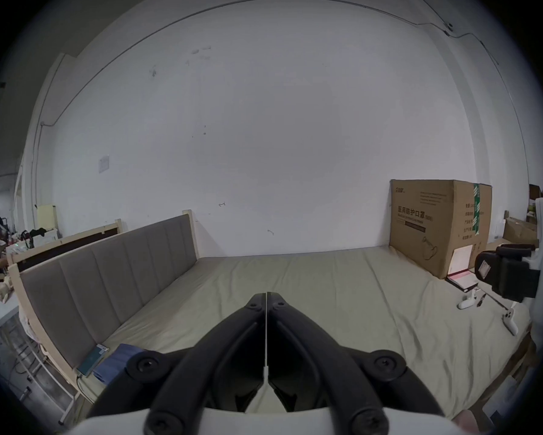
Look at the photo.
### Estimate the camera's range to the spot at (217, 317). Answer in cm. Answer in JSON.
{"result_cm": 55.9}

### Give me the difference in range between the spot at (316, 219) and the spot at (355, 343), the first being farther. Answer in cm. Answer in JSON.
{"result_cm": 77.1}

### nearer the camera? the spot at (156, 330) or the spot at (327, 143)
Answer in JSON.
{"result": "spot at (156, 330)"}

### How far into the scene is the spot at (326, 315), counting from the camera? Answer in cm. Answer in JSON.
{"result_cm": 54.0}

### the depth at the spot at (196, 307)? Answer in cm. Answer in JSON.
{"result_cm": 61.5}

